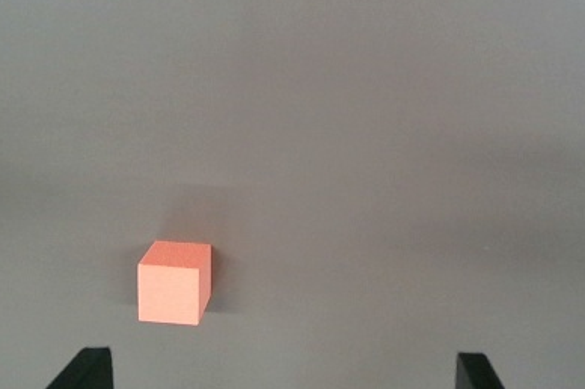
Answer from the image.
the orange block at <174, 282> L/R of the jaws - Left.
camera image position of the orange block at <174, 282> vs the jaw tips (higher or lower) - Higher.
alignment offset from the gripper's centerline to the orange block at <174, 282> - Left: 13.6 cm, then down: 11.6 cm.
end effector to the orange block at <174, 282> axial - 39.5 cm.
